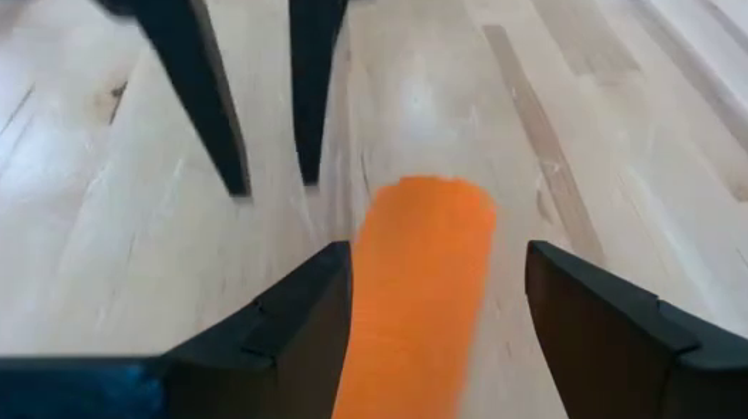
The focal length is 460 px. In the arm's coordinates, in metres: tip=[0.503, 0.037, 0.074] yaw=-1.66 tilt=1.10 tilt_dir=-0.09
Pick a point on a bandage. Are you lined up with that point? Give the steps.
Bandage: at (417, 290)
Where the gripper would land if lowered vertically: (432, 351)
Offset right in the image ≈ -0.004 m
Offset up in the image ≈ 0.020 m
Image right, in the arm's axes = (cos(yaw), sin(yaw)) = (cos(-1.66), sin(-1.66)) = (-0.089, -0.996)
Image up, in the arm's axes = (-sin(yaw), cos(yaw)) = (0.996, -0.089)
Move = offset right × image right + offset up × image up = -0.004 × (-0.089, -0.996) + 0.020 × (0.996, -0.089) = (0.020, 0.002) m
New position = tip + move = (0.503, 0.037) + (0.020, 0.002) = (0.523, 0.039) m
Distance to move = √(0.020² + 0.002²) = 0.02010 m
Lined up (within 0.02 m)? 0.02010 ≥ 0.02, so no
